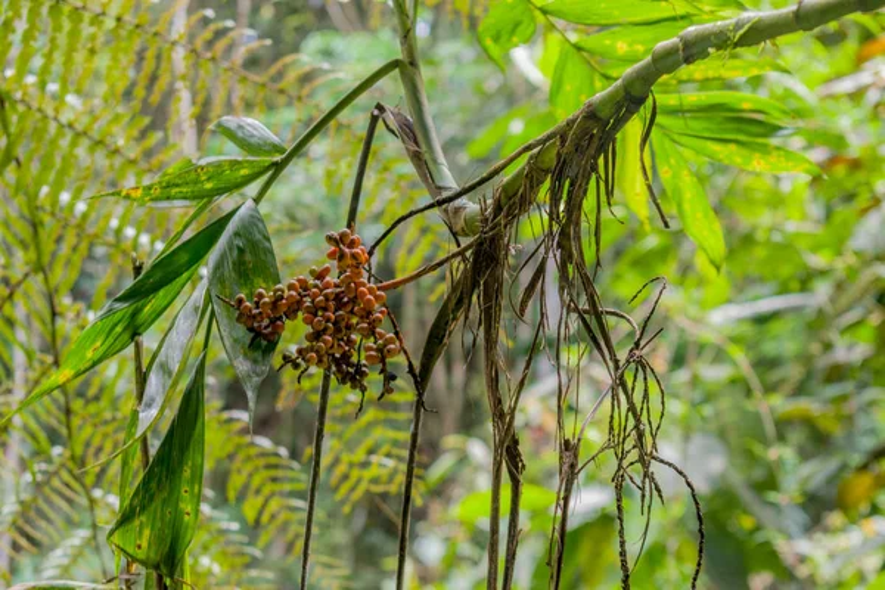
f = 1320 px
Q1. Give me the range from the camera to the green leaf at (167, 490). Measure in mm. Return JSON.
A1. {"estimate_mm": 1081}

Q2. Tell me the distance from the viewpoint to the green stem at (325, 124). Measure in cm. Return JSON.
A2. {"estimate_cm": 120.0}

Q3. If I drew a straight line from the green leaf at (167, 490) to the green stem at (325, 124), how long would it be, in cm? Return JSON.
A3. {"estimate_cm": 35.8}

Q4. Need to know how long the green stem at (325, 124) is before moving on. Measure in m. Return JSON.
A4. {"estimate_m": 0.179}

